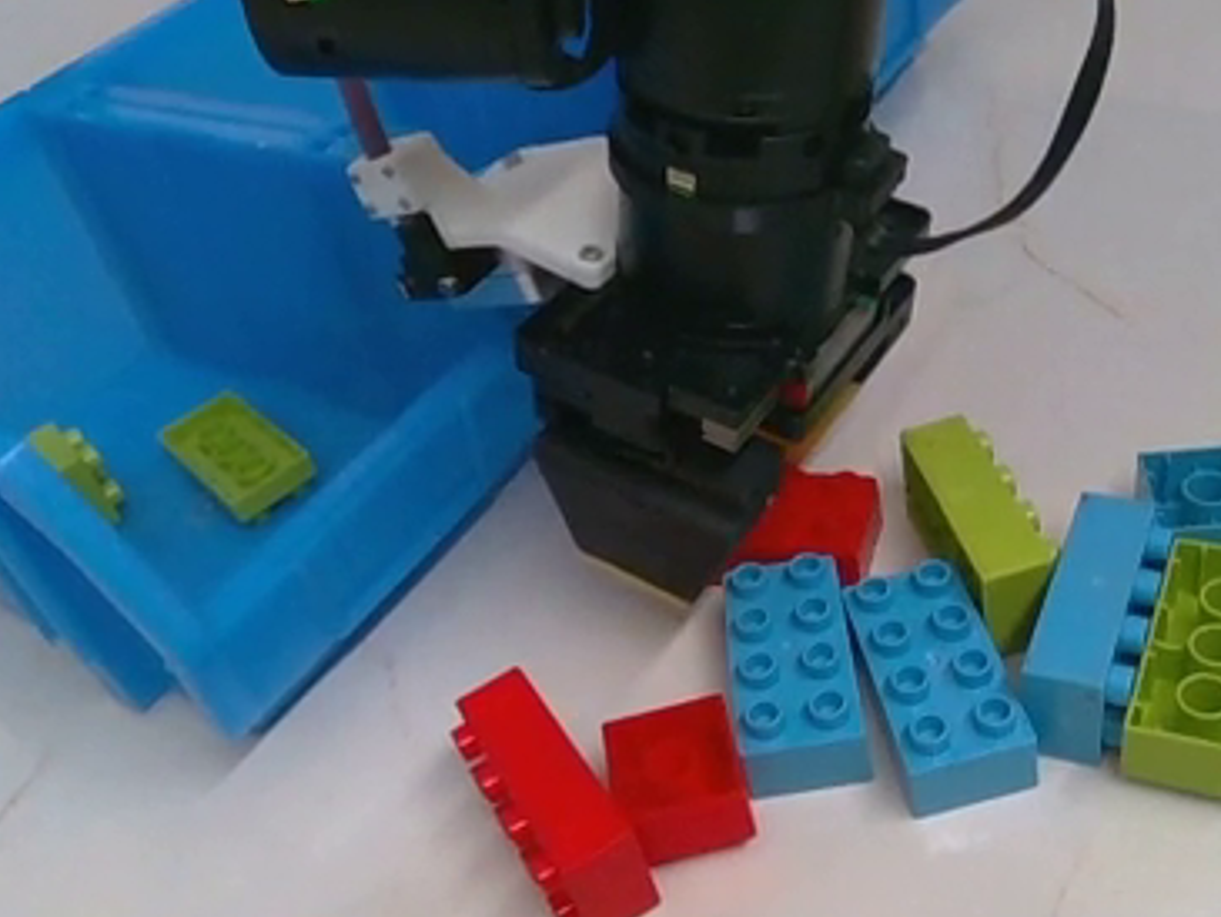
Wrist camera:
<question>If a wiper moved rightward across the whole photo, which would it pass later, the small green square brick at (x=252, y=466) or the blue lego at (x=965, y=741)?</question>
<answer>the blue lego</answer>
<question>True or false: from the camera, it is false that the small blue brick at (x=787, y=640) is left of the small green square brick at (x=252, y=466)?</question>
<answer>true</answer>
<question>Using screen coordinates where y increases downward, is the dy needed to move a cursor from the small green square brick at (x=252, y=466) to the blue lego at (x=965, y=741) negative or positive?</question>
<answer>positive</answer>
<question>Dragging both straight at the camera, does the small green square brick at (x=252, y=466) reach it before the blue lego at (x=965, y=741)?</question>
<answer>no</answer>
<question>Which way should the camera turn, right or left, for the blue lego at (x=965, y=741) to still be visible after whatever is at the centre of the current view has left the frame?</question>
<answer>right</answer>
